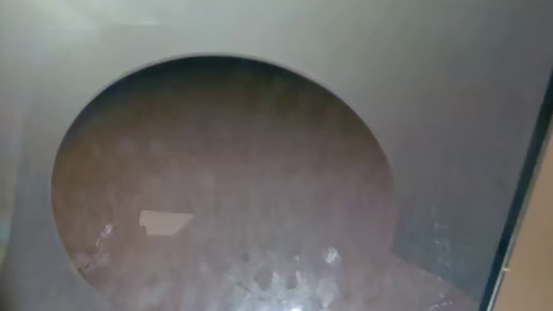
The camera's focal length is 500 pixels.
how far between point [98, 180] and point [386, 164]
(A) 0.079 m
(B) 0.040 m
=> (B) 0.040 m
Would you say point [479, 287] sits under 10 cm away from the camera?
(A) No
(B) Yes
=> (B) Yes
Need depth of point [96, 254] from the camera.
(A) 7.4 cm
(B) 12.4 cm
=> (A) 7.4 cm
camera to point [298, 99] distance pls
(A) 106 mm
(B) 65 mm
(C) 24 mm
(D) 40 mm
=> (B) 65 mm
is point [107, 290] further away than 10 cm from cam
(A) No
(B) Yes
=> (A) No
